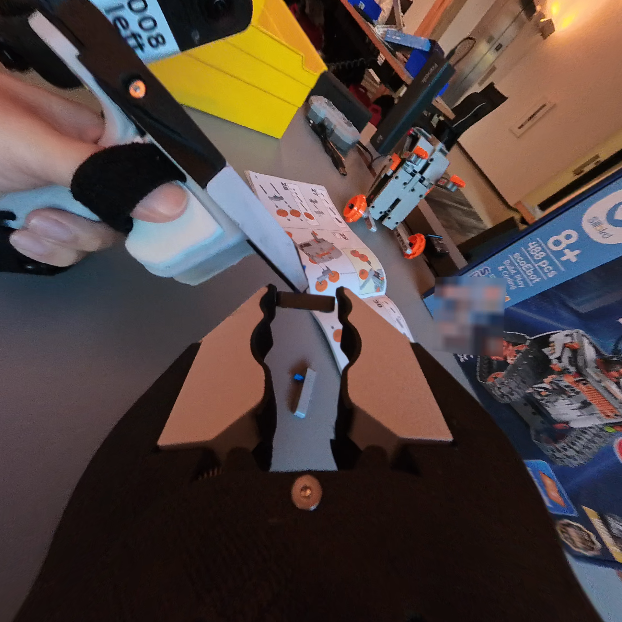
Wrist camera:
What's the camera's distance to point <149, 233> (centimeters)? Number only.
11.5
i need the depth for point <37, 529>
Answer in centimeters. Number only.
10.8
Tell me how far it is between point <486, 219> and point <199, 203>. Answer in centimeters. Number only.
509.3
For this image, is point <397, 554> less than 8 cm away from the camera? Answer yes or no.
Yes.
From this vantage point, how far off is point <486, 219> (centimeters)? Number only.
412.2
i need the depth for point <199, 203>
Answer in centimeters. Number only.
11.6
